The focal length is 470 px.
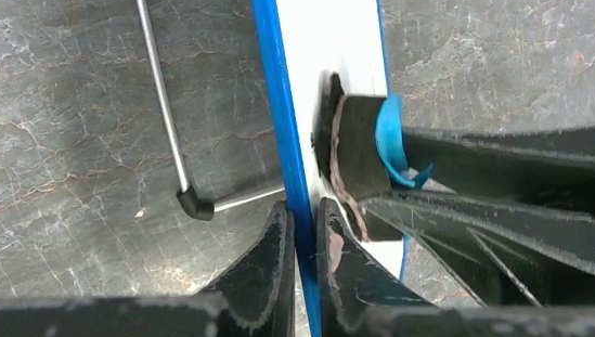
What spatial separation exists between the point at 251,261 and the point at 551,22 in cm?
47.8

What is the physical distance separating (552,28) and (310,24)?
1.372ft

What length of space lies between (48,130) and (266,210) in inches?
5.37

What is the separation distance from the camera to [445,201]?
152 mm

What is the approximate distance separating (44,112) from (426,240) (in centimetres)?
19.2

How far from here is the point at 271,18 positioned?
0.116m

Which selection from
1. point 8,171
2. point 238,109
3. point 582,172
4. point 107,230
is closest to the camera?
point 582,172

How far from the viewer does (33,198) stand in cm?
23.8

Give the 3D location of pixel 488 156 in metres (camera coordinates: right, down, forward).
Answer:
(0.066, -0.004, 0.160)

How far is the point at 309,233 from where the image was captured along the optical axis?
0.366ft

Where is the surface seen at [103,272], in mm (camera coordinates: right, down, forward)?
(-106, 57, 262)

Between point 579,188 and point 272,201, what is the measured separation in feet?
0.633

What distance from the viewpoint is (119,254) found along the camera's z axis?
26.5cm

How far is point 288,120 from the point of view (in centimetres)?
12.5

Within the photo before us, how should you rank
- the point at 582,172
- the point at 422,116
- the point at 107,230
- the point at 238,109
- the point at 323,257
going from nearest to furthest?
the point at 323,257
the point at 582,172
the point at 107,230
the point at 238,109
the point at 422,116

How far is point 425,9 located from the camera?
362 millimetres

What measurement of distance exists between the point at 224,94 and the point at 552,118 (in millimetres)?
372

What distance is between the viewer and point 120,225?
0.864 ft

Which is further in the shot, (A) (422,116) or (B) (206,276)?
(A) (422,116)

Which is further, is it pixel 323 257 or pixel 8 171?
pixel 8 171

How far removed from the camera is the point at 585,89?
513 millimetres

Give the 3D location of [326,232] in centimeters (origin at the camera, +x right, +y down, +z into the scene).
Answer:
(0.7, 1.5, 11.3)

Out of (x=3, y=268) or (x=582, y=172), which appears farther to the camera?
(x=3, y=268)
